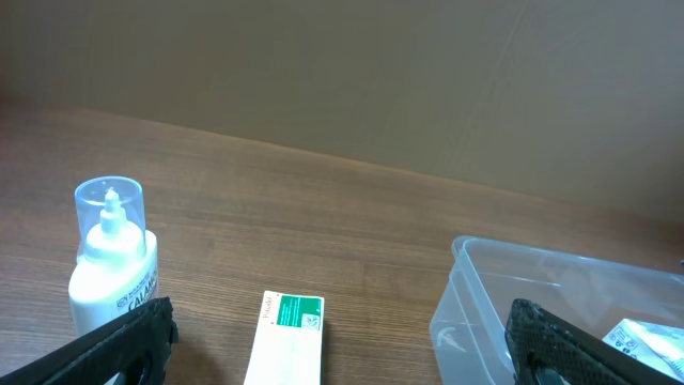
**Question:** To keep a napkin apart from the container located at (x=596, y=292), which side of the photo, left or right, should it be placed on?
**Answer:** Left.

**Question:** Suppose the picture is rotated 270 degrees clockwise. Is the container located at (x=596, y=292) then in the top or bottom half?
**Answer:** Top.

